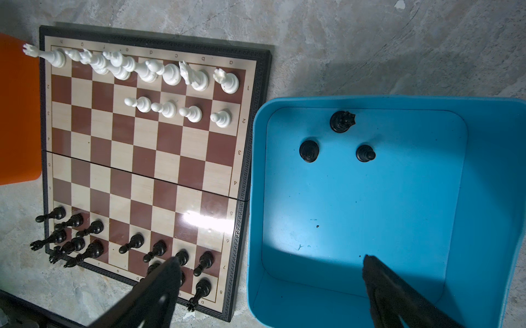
Input: If the gripper must move toward the black pawn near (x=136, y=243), should it shift left or right in this view?
Output: left
Input: If you had to nudge the black pawn into the gripper's reach, which direction, left or right, in the camera frame would you nudge it?
Output: right
Input: Where would you grab the board near (x=154, y=174), its left or right side, to pull it in toward the middle of the image?
Output: right
